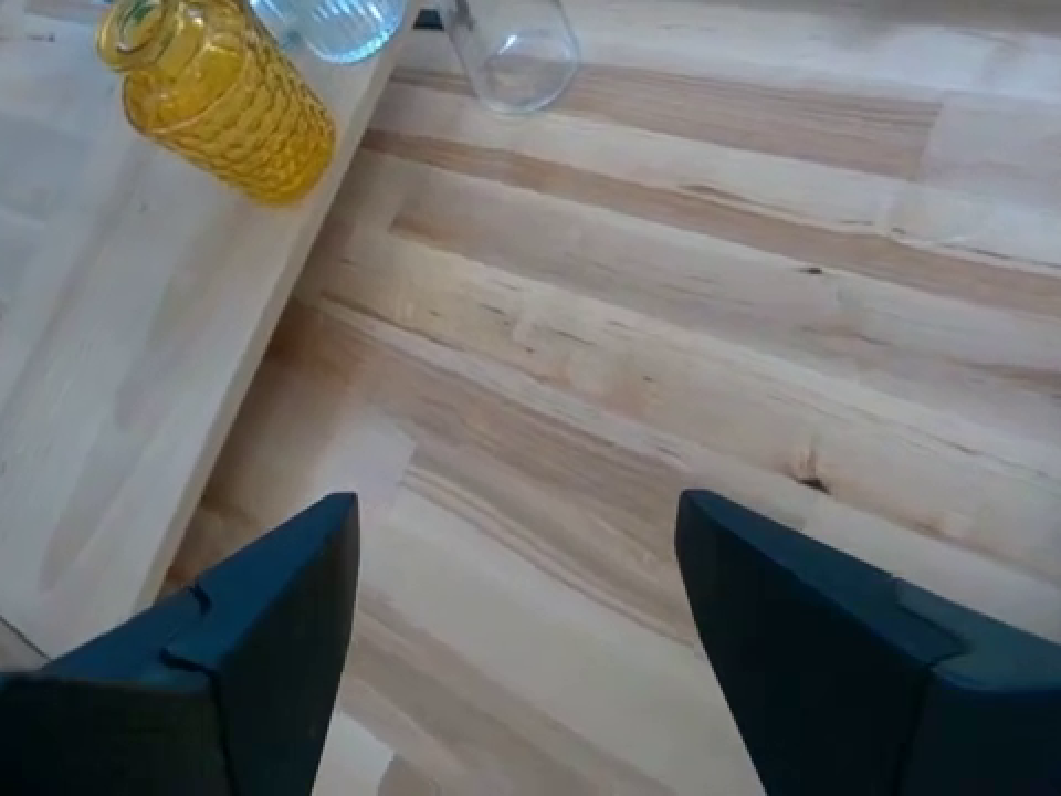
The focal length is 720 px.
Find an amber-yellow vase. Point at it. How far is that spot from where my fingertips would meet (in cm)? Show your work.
Where the fingertips would meet: pixel (530, 520), depth ≈ 10.9 cm
Amber-yellow vase: pixel (222, 102), depth ≈ 29.9 cm
Forward = object depth - fingertip depth = 29.9 - 10.9 = 19.0 cm
Right of the fingertips ≈ -11.1 cm
Down from the fingertips ≈ -14.3 cm
Distance = √(forward² + right² + down²) = √(19.0² + (-11.1)² + (-14.3)²) = 26.2 cm
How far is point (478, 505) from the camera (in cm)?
33.3
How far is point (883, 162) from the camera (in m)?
0.301
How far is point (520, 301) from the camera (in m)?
0.352
